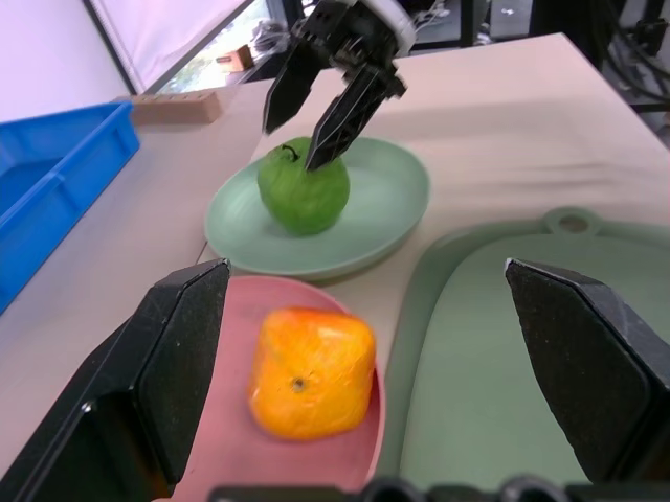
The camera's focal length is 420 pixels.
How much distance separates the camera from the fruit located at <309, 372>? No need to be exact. 19 cm
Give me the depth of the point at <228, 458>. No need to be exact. 22 cm
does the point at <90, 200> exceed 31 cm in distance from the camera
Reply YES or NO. YES
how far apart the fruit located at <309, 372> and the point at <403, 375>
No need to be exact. 7 cm
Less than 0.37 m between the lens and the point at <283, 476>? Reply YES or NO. YES
